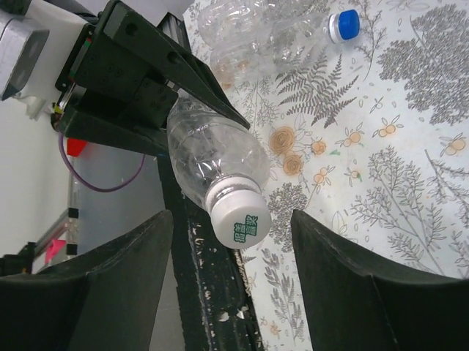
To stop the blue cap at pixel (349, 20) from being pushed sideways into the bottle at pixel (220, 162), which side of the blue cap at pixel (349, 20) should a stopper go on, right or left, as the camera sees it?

Left.

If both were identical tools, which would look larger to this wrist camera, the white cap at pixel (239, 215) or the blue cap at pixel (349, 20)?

The white cap.

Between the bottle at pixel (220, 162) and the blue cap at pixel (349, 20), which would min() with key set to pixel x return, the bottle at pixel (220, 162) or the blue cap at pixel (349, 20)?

The bottle.

